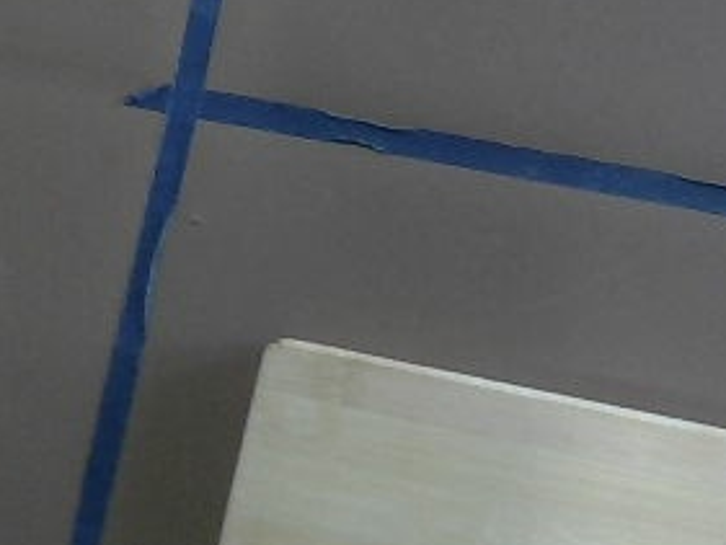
distance camera to the surface at 722,117 ... 368 mm
measured distance the surface at 169,9 to the surface at 133,357 ... 114 mm
sensor-to-surface at 443,228 distance ... 382 mm
the surface at 603,448 camera range ... 360 mm
